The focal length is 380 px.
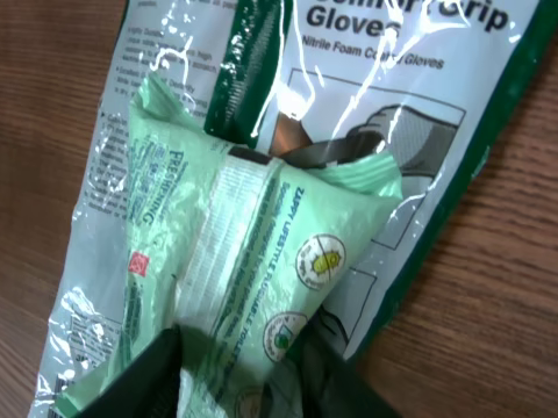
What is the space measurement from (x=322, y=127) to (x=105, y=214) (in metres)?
0.09

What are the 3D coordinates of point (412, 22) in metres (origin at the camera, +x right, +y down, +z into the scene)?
(0.034, -0.047, 0.099)

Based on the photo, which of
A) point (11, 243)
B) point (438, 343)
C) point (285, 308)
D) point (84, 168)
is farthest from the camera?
point (11, 243)

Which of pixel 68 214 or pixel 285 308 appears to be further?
pixel 68 214

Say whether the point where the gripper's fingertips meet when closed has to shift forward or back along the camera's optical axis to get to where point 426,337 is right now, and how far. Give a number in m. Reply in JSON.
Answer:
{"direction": "forward", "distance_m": 0.022}

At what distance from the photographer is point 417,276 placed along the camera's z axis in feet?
0.38

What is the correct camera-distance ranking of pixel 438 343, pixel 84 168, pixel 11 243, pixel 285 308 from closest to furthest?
pixel 285 308 < pixel 438 343 < pixel 84 168 < pixel 11 243

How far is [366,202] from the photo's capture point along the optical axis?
3.49 inches

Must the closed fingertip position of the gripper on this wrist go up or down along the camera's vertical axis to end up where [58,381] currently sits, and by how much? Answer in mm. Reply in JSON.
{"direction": "down", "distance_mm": 42}

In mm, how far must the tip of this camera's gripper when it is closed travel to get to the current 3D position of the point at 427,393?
62

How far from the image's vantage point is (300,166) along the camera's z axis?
11.5 cm

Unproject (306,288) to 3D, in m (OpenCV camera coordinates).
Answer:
(0.006, 0.018, 0.087)

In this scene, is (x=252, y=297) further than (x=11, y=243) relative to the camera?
No

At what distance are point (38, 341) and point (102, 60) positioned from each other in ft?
0.50

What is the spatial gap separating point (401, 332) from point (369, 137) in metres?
0.06

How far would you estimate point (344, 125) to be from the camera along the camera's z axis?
10.8 cm

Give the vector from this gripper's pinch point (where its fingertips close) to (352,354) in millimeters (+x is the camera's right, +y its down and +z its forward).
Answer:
(30, 6, 13)

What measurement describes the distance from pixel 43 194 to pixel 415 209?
17.7 cm

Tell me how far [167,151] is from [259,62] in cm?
4.5

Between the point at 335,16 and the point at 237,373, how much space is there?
0.10 metres

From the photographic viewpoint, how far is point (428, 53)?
0.322 ft

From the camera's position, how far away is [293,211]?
0.09 m

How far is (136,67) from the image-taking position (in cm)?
13.5

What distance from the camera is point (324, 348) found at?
0.264 ft

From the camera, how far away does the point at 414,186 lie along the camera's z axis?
3.98 inches

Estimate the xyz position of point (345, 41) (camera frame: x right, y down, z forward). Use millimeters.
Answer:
(18, -46, 106)

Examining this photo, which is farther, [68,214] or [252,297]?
[68,214]
